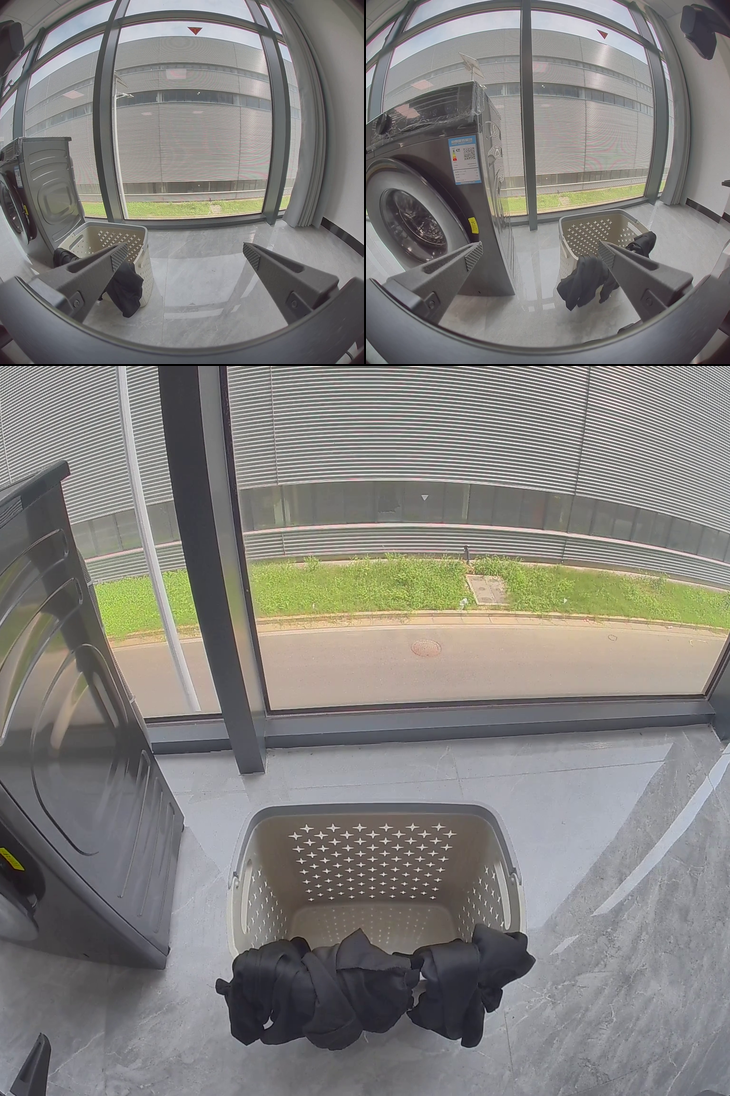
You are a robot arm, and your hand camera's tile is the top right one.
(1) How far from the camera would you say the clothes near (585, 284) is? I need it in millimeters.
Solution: About 311 millimeters
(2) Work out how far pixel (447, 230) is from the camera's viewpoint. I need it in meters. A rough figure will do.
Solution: About 0.24 meters
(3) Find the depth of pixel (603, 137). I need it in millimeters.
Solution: About 1023 millimeters
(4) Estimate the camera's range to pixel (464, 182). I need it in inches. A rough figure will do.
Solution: About 10 inches
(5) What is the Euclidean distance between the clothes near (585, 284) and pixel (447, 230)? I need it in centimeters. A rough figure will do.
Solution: About 43 centimeters
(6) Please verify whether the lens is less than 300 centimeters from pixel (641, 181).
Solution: Yes
